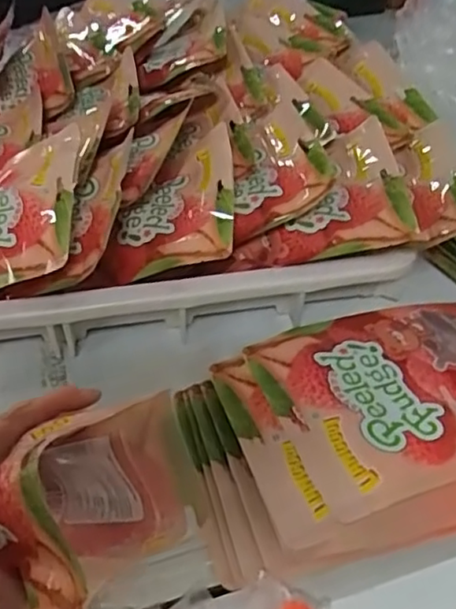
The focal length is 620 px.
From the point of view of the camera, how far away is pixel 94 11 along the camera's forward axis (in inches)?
31.38

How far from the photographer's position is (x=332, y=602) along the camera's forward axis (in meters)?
0.394

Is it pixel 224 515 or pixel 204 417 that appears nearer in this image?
pixel 224 515

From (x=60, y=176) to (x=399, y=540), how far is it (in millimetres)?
367

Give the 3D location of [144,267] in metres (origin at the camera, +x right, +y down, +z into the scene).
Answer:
(-0.066, -0.029, 0.483)

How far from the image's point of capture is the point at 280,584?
39.5cm

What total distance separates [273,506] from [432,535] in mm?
106

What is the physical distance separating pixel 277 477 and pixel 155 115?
1.209 ft

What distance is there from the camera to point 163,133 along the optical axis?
1.943 feet

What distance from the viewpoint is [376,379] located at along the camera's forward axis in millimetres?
469

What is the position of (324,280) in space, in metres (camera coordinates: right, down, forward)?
(0.078, -0.020, 0.512)

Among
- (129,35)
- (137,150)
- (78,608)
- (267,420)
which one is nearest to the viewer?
(78,608)

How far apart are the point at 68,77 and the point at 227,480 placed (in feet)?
1.624

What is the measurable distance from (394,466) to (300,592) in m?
0.098

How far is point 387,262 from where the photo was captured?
20.51 inches

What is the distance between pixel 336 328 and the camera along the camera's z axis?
0.512 m

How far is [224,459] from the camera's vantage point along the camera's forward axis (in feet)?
1.475

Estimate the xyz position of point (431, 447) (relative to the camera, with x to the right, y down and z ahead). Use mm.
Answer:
(135, 94, 427)

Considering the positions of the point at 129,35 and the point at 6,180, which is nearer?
the point at 6,180

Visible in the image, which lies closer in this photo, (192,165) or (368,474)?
(368,474)

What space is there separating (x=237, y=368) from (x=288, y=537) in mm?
138

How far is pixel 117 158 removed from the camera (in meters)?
0.539

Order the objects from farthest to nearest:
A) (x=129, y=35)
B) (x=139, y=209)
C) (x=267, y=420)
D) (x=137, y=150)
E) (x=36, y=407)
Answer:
(x=129, y=35) → (x=137, y=150) → (x=139, y=209) → (x=267, y=420) → (x=36, y=407)
